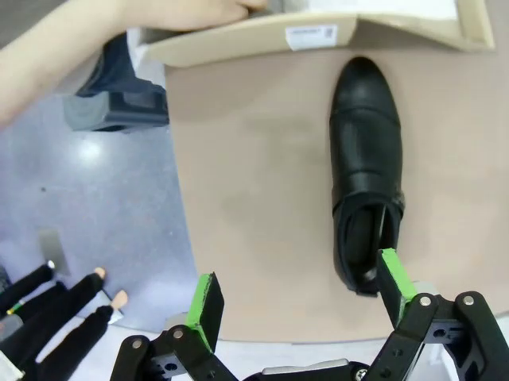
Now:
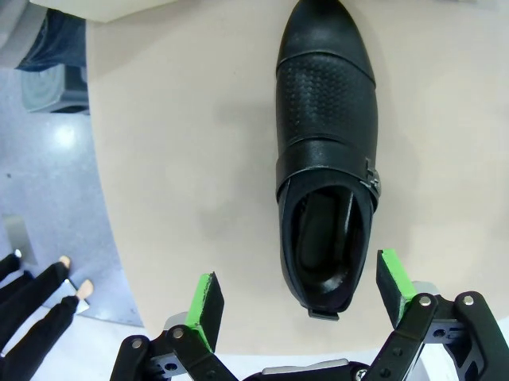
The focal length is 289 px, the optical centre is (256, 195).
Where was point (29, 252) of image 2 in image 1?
[62, 264]
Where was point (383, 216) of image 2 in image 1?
[408, 223]
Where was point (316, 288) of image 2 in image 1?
[359, 277]
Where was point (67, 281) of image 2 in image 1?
[101, 291]
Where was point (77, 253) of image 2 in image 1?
[113, 265]
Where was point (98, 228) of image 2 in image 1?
[135, 240]
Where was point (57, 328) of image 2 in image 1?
[92, 335]
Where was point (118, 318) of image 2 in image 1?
[151, 327]
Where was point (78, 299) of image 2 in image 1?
[112, 309]
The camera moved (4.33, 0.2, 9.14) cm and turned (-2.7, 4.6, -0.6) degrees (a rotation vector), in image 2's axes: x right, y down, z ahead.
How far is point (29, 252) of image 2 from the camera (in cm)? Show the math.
Match in image 1: (62, 264)
Lens distortion: too large to triangulate
Estimated depth ~ 158.5 cm
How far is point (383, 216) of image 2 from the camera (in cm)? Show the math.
Match in image 1: (408, 223)
Lens distortion: too large to triangulate
Estimated depth ~ 28.5 cm
